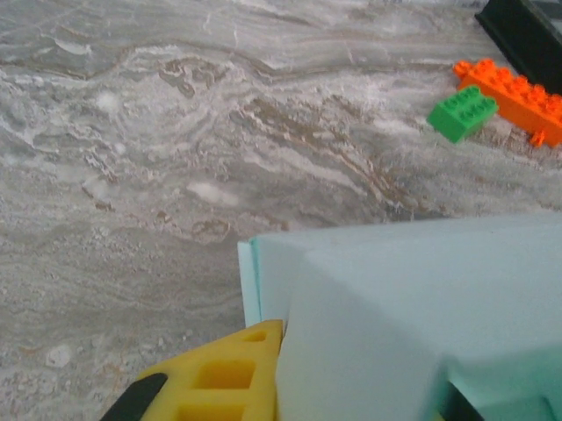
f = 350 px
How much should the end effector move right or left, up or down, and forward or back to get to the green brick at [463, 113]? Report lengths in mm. right: 134, up: 26, forward: 203
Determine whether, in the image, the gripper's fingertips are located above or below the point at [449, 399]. above
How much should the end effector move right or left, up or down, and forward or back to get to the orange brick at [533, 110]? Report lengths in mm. right: 205, up: 25, forward: 229
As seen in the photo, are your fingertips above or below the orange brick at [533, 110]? below
